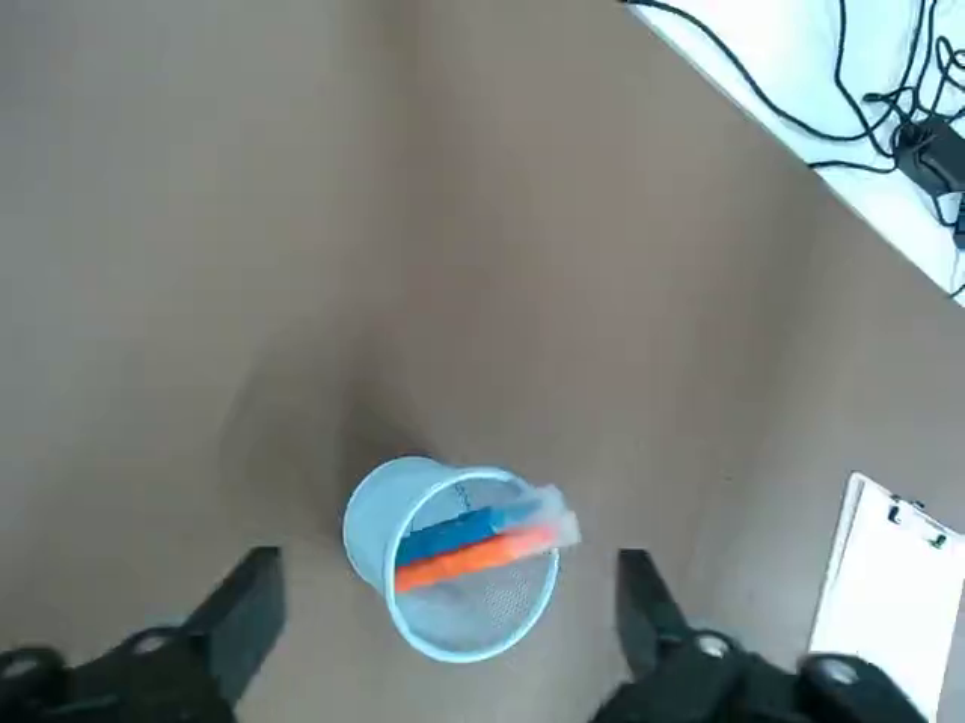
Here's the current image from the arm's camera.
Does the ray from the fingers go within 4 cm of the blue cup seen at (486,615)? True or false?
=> False
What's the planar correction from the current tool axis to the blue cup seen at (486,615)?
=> Right: 0.6 cm, down: 9.9 cm
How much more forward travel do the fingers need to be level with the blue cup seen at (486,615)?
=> About 14.3 cm
